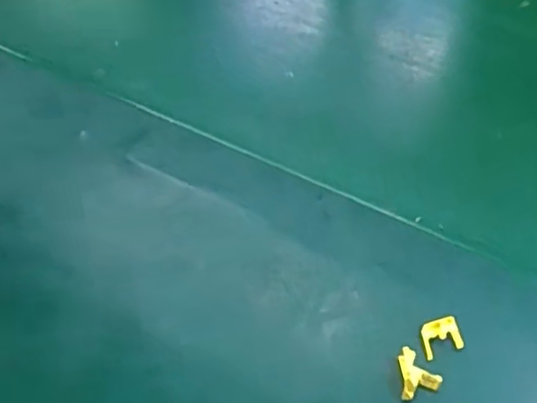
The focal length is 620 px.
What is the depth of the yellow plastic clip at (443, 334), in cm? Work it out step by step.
Endpoints: (421, 344), (460, 330)
Real span ≈ 3.2 cm
Span in pixels = sqrt((460 - 421)^2 + (344 - 330)^2) = 41 px
Distance = focal length * real span / span in pixels = 620 * 3.2 / 41 = 48.4 cm
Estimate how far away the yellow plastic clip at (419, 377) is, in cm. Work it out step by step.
Endpoints: (409, 346), (409, 402)
Real span ≈ 4.1 cm
Span in pixels = 402 - 346 = 56 px
Distance = focal length * real span / span in pixels = 620 * 4.1 / 56 = 45.4 cm
